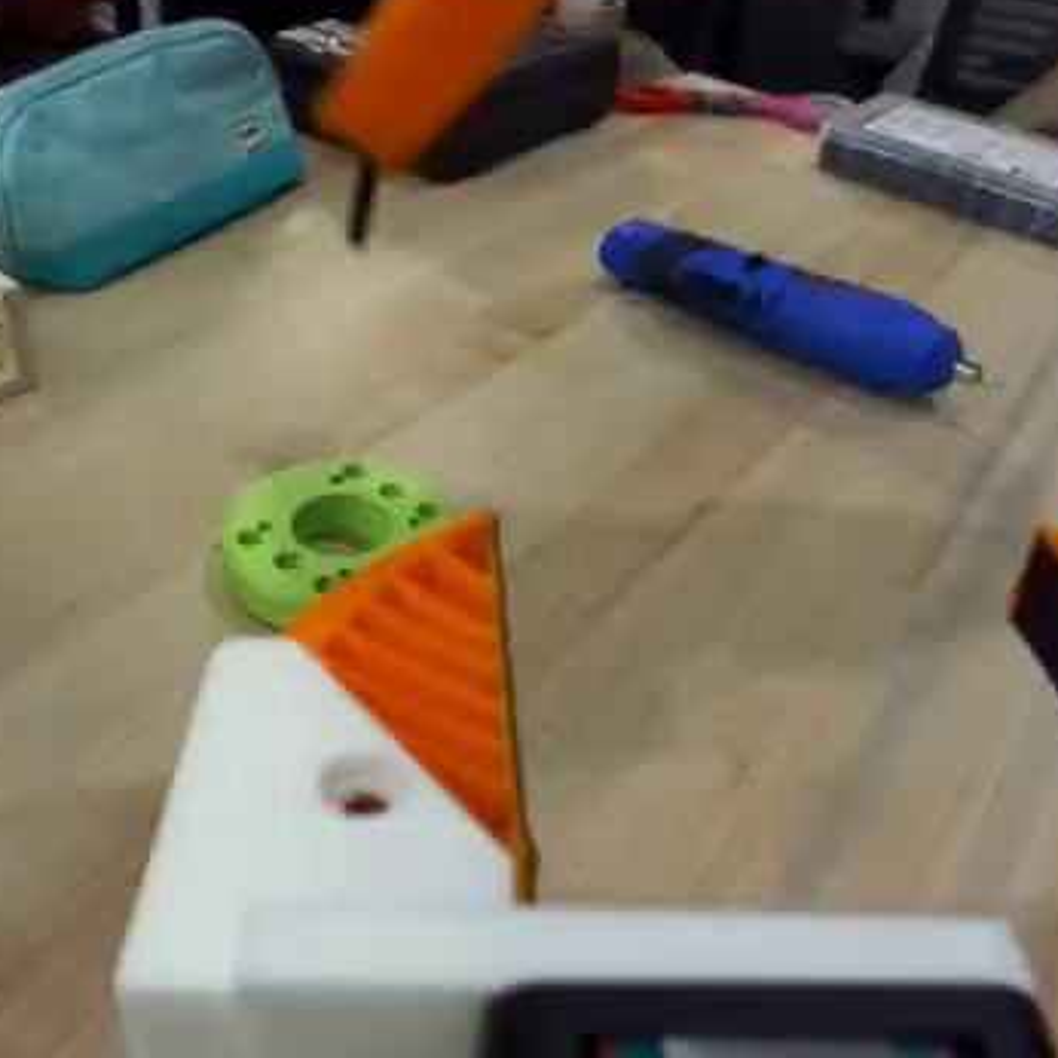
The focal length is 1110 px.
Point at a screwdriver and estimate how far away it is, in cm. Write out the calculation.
Location: (827, 322)
Opposite edges: (601, 249), (993, 380)
Size in pixels = sqrt((993 - 601)**2 + (380 - 249)**2) = 413 px
Real size ~ 22.5 cm
Distance = focal length * real size / size in pixels = 1110 * 22.5 / 413 = 60.5 cm
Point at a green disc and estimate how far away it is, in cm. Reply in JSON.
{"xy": [328, 512], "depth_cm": 43.5}
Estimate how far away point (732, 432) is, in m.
0.536
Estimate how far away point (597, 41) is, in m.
0.835
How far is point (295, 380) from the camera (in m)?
0.534
